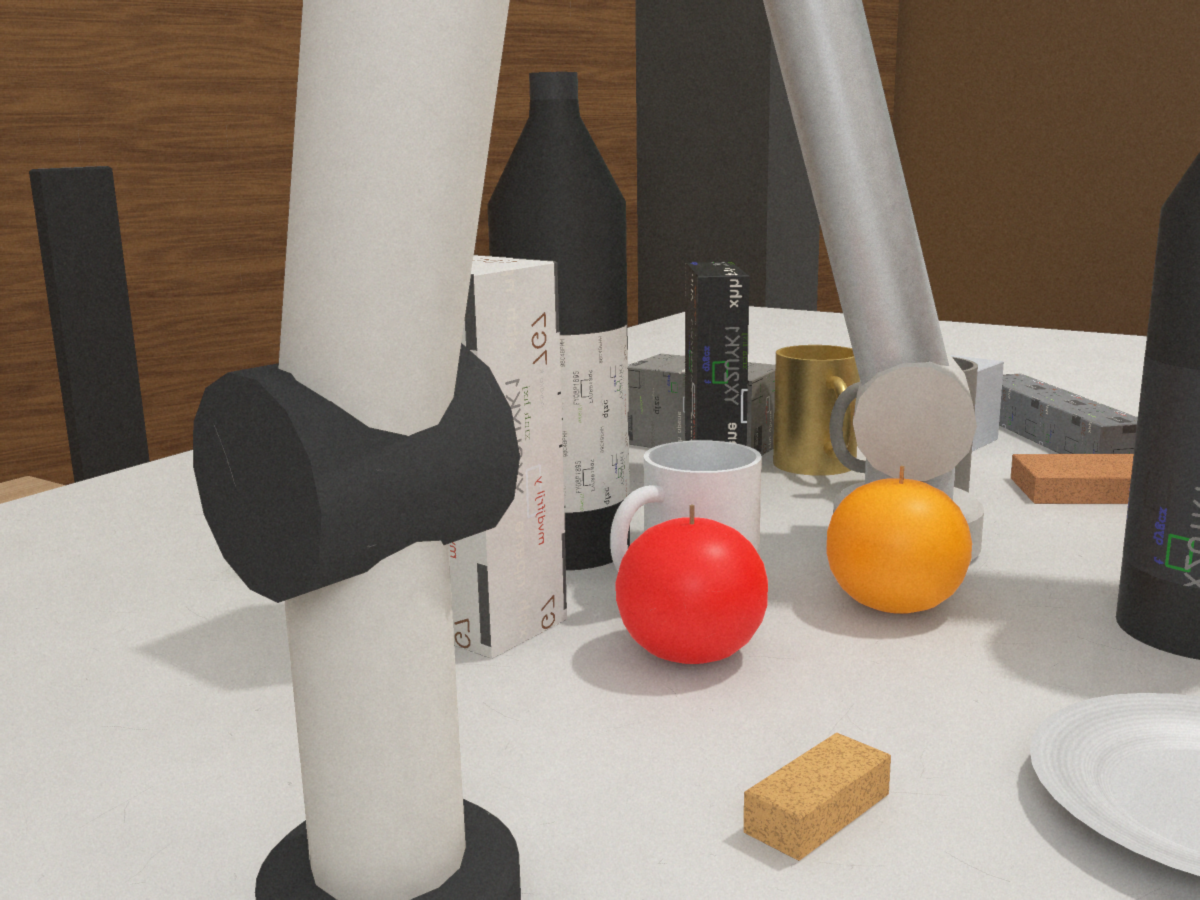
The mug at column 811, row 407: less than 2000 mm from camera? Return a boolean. True
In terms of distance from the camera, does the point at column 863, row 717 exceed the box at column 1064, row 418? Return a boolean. False
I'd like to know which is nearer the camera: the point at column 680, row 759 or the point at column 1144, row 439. The point at column 680, row 759 is in front.
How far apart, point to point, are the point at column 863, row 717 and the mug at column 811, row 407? It's about 409 mm.
